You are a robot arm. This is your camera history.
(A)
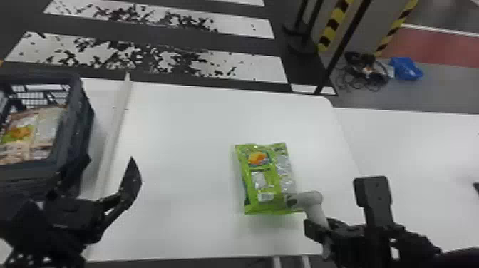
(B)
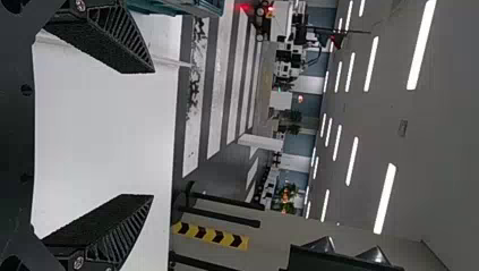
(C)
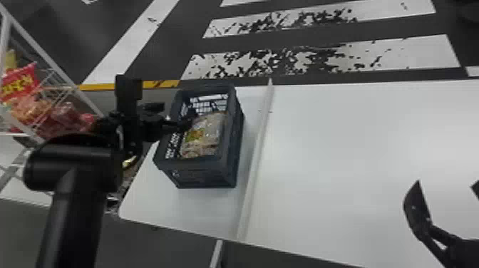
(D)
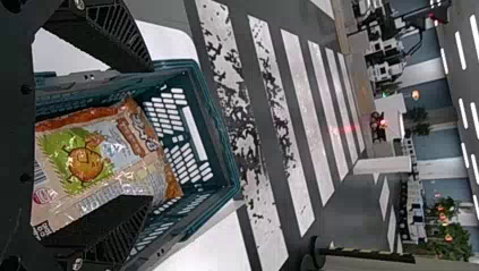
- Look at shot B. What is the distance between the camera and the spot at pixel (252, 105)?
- 6.06 m
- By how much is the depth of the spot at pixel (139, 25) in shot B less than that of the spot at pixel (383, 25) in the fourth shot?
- 7.55 m
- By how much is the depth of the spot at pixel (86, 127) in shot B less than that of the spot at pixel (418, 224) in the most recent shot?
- 7.32 m
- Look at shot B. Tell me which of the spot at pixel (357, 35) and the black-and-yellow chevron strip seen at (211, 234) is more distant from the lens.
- The spot at pixel (357, 35)
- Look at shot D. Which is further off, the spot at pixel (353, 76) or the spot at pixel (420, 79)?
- The spot at pixel (420, 79)
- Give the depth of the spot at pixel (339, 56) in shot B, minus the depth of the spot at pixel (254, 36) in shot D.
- 8.09 m
